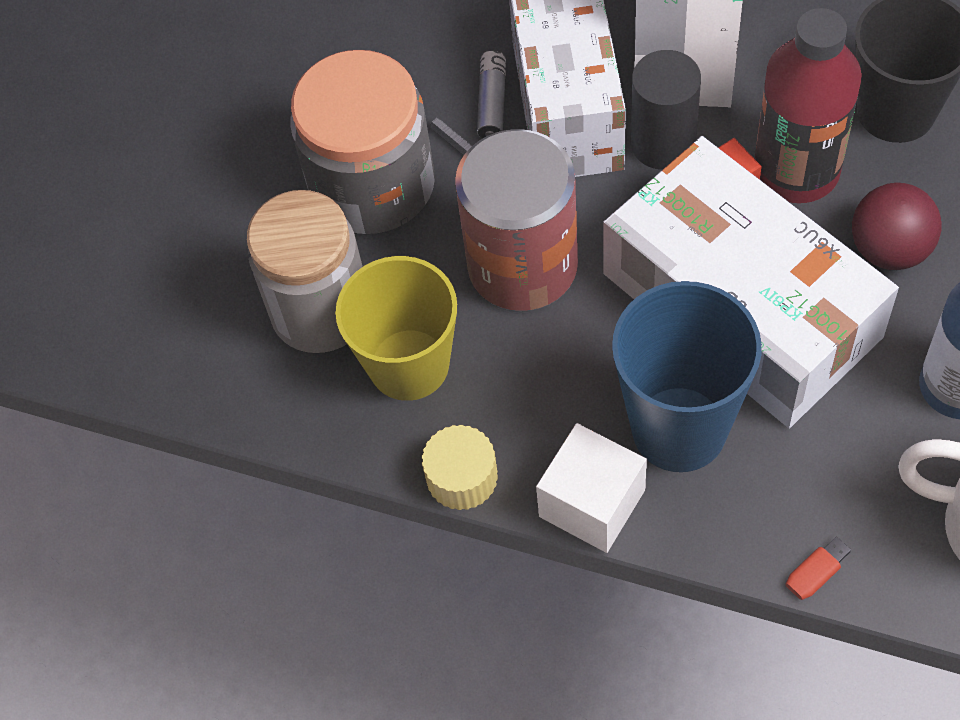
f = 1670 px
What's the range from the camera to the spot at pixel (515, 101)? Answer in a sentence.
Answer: The spot at pixel (515, 101) lies at roughly 1.192m from the camera.
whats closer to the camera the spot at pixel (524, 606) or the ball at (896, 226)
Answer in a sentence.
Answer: Of the spot at pixel (524, 606) and the ball at (896, 226), the shallower in depth is the ball at (896, 226).
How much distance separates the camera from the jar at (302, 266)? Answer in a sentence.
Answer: The camera sees the jar at (302, 266) at a depth of 1.019m.
